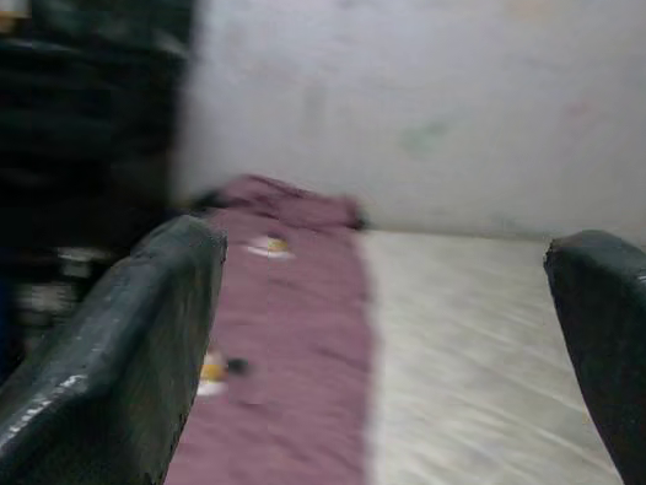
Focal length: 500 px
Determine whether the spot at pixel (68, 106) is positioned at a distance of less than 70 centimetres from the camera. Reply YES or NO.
NO
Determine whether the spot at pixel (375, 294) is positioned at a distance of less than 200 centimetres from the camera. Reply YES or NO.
YES
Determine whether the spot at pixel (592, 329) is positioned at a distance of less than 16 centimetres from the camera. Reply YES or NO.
YES
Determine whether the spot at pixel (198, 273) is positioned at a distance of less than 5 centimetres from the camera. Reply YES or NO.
NO
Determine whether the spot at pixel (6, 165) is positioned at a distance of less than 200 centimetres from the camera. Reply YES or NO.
YES
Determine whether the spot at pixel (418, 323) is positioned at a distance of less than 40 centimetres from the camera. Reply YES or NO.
NO
